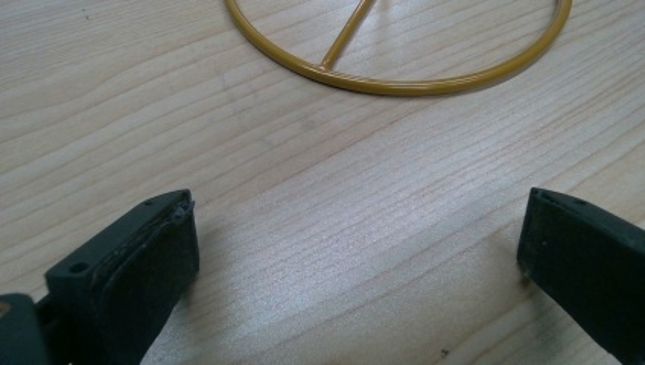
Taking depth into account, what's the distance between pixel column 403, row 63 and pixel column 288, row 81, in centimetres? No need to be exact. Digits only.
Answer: 5
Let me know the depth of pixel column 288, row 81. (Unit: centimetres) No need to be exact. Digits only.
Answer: 14
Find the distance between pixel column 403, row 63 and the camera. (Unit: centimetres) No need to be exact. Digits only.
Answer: 14
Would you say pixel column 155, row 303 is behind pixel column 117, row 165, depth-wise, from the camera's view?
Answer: no
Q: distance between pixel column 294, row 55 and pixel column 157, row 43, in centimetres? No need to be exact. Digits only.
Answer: 6
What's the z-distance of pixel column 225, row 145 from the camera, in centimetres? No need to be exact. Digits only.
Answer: 12
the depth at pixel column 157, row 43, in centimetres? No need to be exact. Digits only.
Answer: 15
